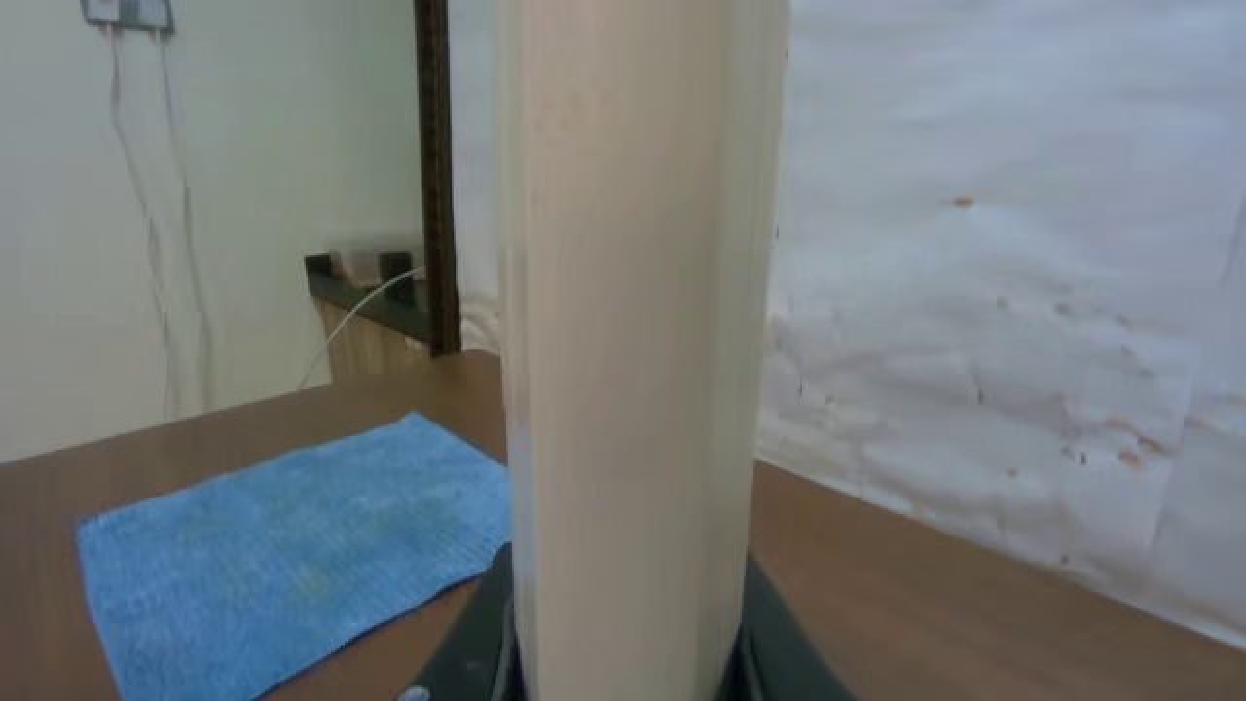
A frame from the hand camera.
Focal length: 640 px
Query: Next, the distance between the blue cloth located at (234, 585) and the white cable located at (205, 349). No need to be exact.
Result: Close to 130 cm.
